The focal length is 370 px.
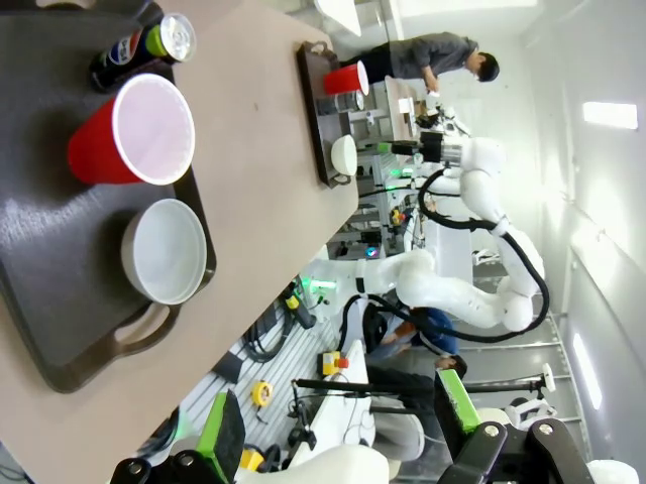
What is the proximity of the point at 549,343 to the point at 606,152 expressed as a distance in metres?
2.478

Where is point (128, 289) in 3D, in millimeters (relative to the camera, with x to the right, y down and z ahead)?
(-215, 47, 366)

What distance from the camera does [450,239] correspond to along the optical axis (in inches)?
108.02

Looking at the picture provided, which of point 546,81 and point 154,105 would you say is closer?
point 154,105

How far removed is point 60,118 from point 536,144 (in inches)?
207.97

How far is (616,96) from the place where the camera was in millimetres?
2266

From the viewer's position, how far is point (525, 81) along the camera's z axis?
13.228ft

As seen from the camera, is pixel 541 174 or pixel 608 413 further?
pixel 541 174

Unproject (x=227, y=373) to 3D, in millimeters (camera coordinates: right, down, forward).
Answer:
(-204, 271, 739)

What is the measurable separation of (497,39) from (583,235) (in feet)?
9.081

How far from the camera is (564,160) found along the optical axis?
3.614m

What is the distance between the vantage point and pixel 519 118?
426.0 centimetres

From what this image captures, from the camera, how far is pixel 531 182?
4511mm

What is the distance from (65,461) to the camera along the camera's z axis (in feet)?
0.826

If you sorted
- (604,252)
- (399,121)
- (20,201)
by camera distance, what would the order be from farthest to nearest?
1. (604,252)
2. (399,121)
3. (20,201)

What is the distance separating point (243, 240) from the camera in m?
0.598

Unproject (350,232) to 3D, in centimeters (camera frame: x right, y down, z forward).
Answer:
(22.4, -12.1, 290.9)

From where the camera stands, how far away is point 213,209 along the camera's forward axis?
52.3 centimetres

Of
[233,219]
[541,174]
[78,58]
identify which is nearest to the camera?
[78,58]

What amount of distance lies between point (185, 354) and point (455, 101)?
5026mm

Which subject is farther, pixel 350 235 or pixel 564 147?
pixel 564 147

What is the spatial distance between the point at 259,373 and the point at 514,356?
4.071 m
